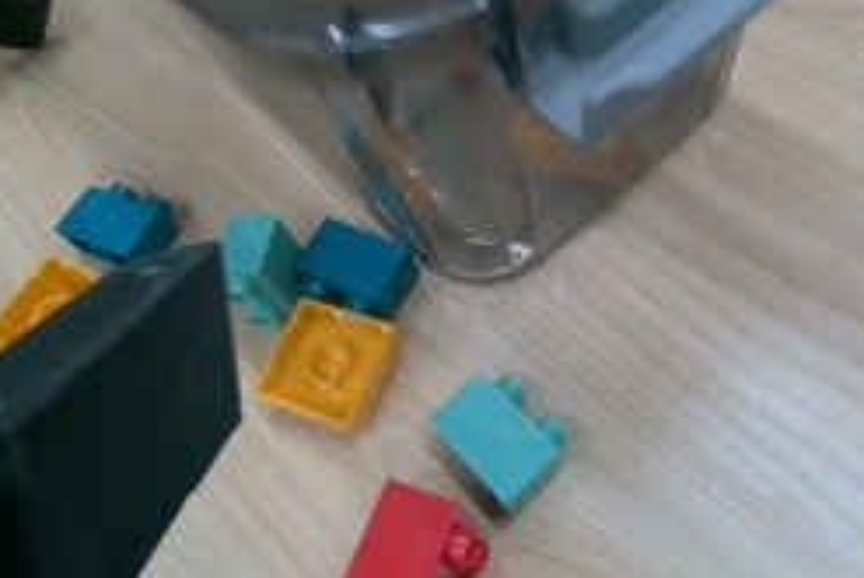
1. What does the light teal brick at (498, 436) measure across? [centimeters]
2.0 cm
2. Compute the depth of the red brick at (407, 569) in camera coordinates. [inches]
6.5 in
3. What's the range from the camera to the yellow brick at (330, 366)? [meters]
0.220 m
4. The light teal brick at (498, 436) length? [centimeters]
3.3 cm
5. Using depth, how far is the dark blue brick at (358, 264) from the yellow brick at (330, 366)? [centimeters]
3.1 cm
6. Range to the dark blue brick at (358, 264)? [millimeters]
228 mm
